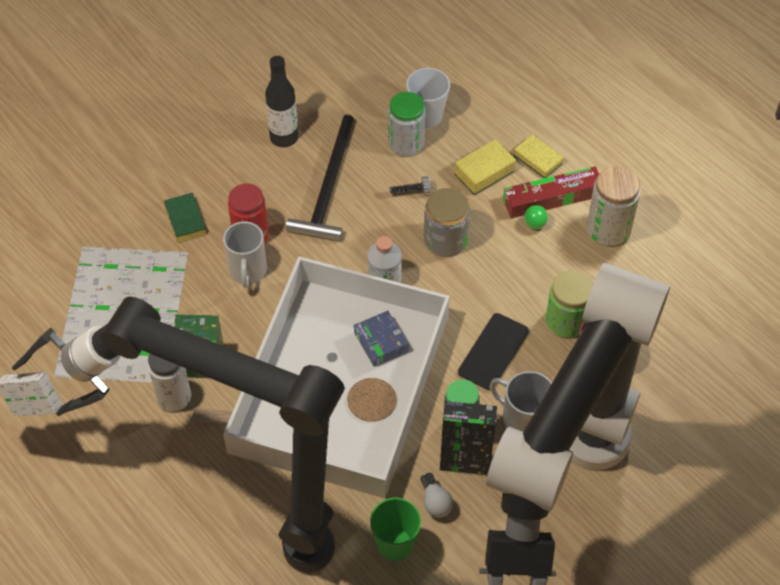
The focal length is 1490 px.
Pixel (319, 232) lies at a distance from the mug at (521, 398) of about 53 cm.
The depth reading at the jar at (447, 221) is 283 cm.
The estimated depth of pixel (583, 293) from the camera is 274 cm.
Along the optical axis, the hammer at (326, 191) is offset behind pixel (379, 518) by 43 cm.
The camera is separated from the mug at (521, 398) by 274 cm.
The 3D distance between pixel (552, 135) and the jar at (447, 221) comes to 40 cm.
